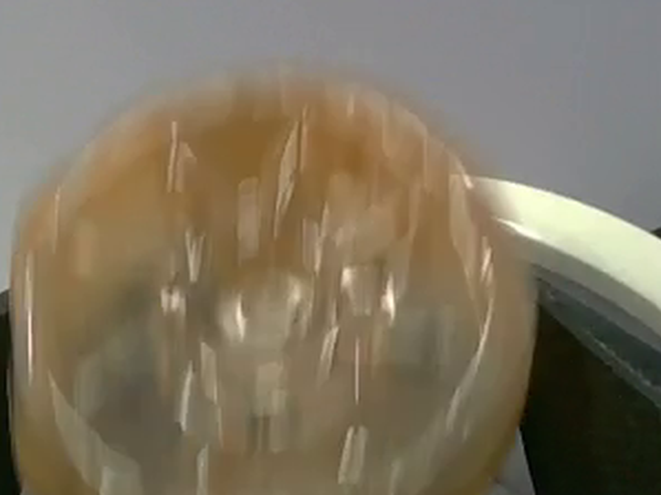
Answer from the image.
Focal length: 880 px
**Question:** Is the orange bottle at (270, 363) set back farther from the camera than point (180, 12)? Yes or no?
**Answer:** No.

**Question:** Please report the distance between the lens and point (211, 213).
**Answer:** The depth of point (211, 213) is 12.5 centimeters.

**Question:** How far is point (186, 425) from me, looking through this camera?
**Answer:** The estimated depth of point (186, 425) from the camera is 11.2 centimeters.

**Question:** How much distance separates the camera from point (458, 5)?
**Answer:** The camera is separated from point (458, 5) by 47.4 centimeters.

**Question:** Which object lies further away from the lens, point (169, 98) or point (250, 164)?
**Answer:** Comparing point (169, 98) with point (250, 164), the object at greater depth is point (169, 98).

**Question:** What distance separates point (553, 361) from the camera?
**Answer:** The depth of point (553, 361) is 12.6 centimeters.

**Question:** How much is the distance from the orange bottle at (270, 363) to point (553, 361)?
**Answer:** distance from the orange bottle at (270, 363) to point (553, 361) is roughly 4.1 centimeters

